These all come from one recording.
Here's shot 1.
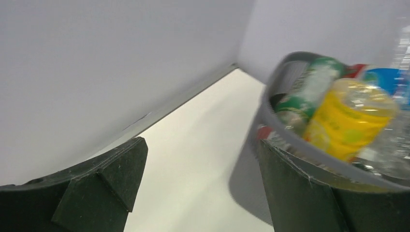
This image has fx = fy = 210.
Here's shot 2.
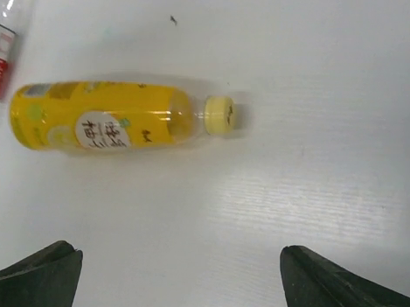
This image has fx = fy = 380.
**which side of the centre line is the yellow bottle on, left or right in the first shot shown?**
right

